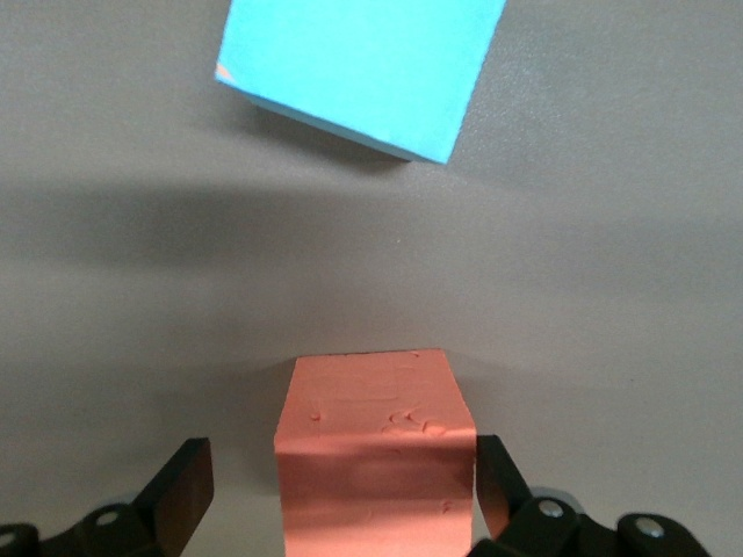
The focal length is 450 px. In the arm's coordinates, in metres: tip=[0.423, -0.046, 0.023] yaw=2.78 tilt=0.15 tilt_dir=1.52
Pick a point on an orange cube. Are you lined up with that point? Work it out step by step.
Orange cube: pixel (374, 453)
Going straight down, the gripper lands at: (344, 443)
Offset right in the image ≈ 0.009 m
Offset up in the image ≈ 0.015 m, after correcting for the viewing angle (in raw pixels, the point is below the landing spot)
Image right, in the arm's axes = (cos(yaw), sin(yaw)) = (cos(2.78), sin(2.78)) = (-0.935, 0.354)
Image up, in the arm's axes = (-sin(yaw), cos(yaw)) = (-0.354, -0.935)
Move = offset right × image right + offset up × image up = 0.009 × (-0.935, 0.354) + 0.015 × (-0.354, -0.935) = (-0.014, -0.011) m
Target = tip + move = (0.423, -0.046) + (-0.014, -0.011) = (0.409, -0.057) m
Distance to move = √((-0.014)² + (-0.011)²) = 0.018 m
Lined up (within 0.02 m)? 0.018 < 0.02, so yes
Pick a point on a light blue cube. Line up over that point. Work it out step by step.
Light blue cube: pixel (361, 70)
Going straight down, the gripper lands at: (344, 443)
Offset right in the image ≈ 0.008 m
Offset up in the image ≈ 0.121 m
Image right, in the arm's axes = (cos(yaw), sin(yaw)) = (cos(2.78), sin(2.78)) = (-0.935, 0.354)
Image up, in the arm's axes = (-sin(yaw), cos(yaw)) = (-0.354, -0.935)
Move = offset right × image right + offset up × image up = 0.008 × (-0.935, 0.354) + 0.121 × (-0.354, -0.935) = (-0.050, -0.110) m
Target = tip + move = (0.423, -0.046) + (-0.050, -0.110) = (0.373, -0.156) m
Distance to move = √((-0.050)² + (-0.110)²) = 0.121 m
Lined up to begin with (within 0.02 m)? 0.121 ≥ 0.02, so no
